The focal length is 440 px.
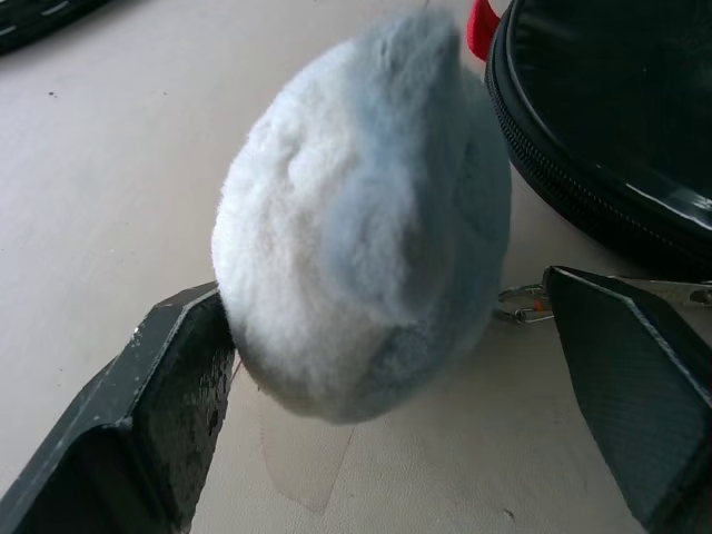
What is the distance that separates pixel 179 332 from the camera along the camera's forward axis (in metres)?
0.066

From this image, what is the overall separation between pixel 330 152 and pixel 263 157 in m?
0.013

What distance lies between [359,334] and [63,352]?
106 mm

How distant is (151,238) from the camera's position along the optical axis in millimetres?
142

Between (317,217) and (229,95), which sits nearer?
(317,217)

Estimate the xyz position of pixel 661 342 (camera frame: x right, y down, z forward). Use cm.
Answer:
(4.4, 1.0, 6.3)

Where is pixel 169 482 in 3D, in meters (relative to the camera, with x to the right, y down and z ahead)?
(-0.027, 0.030, 0.062)

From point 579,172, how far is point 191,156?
0.129m

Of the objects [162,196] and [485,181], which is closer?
[485,181]

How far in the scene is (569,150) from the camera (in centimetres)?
12.4

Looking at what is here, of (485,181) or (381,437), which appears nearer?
(485,181)

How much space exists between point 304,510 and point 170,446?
5.1 centimetres

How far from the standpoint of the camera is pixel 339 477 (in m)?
0.104

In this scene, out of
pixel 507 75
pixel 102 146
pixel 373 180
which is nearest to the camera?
pixel 373 180

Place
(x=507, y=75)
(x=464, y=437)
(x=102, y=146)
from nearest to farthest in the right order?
(x=464, y=437)
(x=507, y=75)
(x=102, y=146)

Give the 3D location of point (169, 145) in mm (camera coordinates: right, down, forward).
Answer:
(-70, -47, 165)

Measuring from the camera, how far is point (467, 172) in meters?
0.066

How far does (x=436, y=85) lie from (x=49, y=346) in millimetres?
129

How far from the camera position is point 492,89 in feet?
0.483

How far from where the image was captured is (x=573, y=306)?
0.289 feet

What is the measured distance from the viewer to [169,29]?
0.207m

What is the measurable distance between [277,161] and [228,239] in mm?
15

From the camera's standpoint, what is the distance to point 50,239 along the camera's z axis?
0.147 m
